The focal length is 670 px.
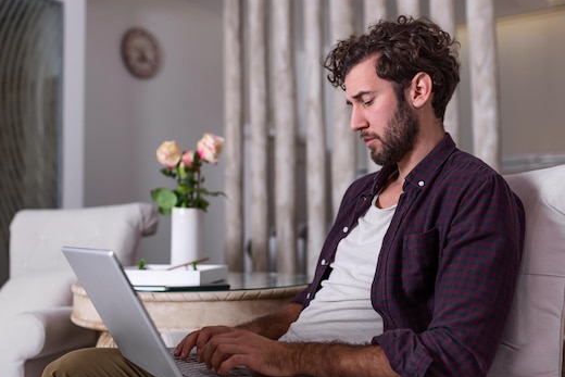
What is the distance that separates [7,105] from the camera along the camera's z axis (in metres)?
3.29

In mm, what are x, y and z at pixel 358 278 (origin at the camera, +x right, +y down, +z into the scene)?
(162, 193, 1426)

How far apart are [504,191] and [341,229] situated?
0.50 m

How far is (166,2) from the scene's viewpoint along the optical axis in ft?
15.0

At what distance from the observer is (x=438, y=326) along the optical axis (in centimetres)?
111

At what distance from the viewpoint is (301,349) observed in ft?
3.91

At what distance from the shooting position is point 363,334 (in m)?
1.37

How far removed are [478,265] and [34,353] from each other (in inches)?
55.0

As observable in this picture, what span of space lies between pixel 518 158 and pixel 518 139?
0.58 metres

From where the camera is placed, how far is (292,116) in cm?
310

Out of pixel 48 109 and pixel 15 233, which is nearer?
pixel 15 233

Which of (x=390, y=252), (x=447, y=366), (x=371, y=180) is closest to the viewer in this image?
(x=447, y=366)

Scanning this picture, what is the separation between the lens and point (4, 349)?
6.47ft

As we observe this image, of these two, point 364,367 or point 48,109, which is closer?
point 364,367

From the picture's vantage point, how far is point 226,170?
128 inches

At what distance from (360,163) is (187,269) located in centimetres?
416

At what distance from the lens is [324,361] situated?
117 cm

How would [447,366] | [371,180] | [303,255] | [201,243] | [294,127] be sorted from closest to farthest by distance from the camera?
[447,366], [371,180], [201,243], [294,127], [303,255]

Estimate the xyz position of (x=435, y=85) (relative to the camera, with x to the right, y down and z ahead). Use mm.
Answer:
(333, -225, 1455)

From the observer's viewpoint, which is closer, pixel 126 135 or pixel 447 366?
pixel 447 366

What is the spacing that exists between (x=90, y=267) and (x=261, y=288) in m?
0.77

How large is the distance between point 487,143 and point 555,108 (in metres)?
3.72

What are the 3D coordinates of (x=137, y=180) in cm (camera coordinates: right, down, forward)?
(-93, -5, 428)
